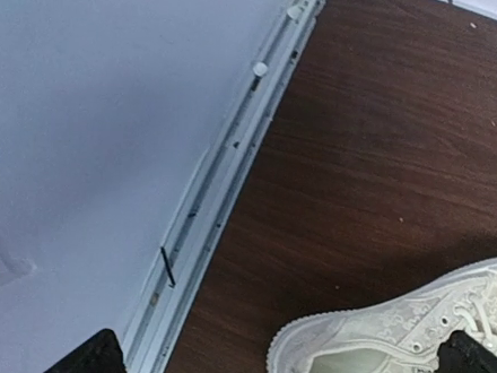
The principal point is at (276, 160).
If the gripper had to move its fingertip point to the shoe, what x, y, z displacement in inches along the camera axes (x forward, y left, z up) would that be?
(5.3, -1.6, -3.2)
